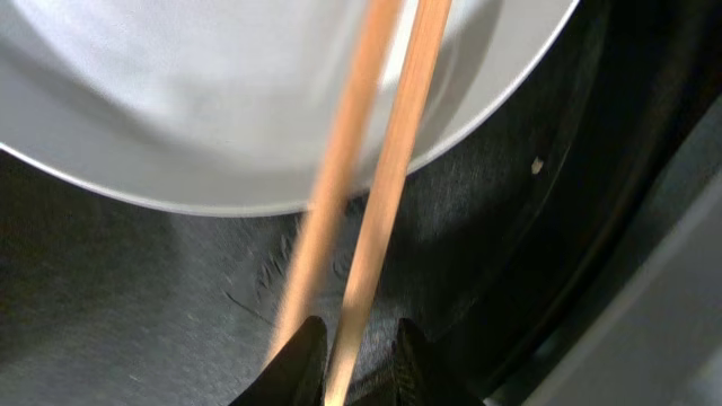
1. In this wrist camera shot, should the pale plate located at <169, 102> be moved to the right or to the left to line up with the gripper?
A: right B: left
A
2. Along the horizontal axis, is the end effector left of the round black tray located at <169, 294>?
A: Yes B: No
B
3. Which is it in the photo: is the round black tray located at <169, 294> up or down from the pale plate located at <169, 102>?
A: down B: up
A
